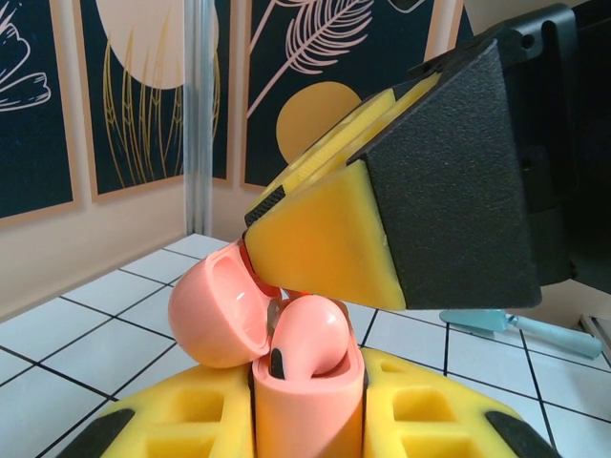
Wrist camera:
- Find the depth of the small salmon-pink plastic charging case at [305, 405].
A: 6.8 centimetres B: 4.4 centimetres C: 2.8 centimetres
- A
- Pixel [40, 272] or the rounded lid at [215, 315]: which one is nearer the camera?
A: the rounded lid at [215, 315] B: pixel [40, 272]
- A
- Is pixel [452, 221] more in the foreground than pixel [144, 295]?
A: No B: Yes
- B
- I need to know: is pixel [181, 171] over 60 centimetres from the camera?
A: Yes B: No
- A
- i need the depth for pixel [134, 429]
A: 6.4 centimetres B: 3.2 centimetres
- A
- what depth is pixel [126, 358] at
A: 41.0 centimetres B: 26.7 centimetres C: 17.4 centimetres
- A
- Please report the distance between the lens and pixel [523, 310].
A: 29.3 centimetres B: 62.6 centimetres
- B
